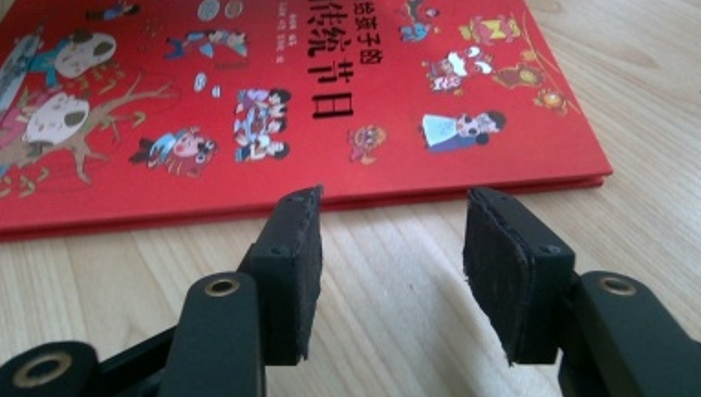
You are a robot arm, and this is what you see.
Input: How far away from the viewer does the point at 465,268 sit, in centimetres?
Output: around 9.6 centimetres
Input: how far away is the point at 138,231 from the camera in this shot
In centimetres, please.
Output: around 13.8 centimetres
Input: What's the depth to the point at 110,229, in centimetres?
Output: around 13.7 centimetres
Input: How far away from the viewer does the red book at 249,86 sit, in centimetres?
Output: around 15.8 centimetres
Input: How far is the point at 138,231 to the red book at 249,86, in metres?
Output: around 0.067 metres
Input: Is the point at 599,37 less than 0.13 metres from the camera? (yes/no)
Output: no
